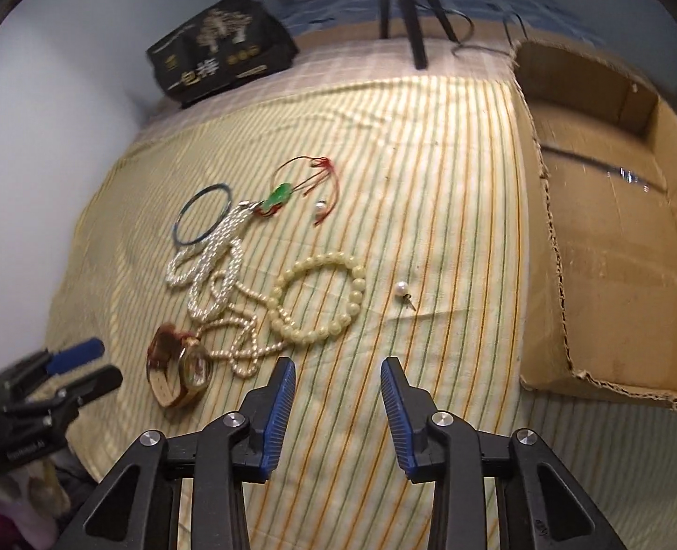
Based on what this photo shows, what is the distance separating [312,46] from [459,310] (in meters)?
0.459

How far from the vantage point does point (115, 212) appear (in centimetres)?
32.1

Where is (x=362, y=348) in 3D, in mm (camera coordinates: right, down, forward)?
(13, 40, 153)

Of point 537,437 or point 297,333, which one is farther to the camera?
point 297,333

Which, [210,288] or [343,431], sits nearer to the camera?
[343,431]

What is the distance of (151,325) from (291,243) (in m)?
0.150

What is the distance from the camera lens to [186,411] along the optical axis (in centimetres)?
17.1

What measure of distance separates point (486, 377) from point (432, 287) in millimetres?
58

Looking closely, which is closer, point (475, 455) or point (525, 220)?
point (475, 455)

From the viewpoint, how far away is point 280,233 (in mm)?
202

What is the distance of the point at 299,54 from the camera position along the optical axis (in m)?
0.354

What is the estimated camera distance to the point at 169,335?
0.181 meters

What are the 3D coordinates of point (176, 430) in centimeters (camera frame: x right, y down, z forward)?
(-12.2, 11.5, 16.7)

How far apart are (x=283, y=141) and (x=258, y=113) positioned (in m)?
0.085

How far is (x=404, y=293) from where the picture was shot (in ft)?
0.511

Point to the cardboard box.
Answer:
(624, 261)

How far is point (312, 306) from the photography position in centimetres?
17.2

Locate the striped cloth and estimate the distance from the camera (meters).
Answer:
[438, 215], 0.170 meters

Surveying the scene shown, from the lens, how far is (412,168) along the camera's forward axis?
0.191 metres
